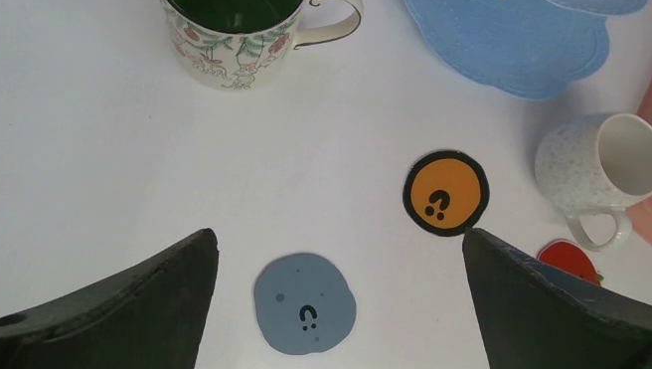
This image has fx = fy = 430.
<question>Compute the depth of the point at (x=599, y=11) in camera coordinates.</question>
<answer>0.336 metres</answer>
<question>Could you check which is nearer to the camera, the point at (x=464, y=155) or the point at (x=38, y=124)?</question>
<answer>the point at (x=38, y=124)</answer>
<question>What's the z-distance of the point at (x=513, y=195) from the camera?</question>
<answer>0.422 metres</answer>
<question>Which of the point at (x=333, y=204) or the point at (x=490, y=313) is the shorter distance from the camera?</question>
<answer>the point at (x=490, y=313)</answer>
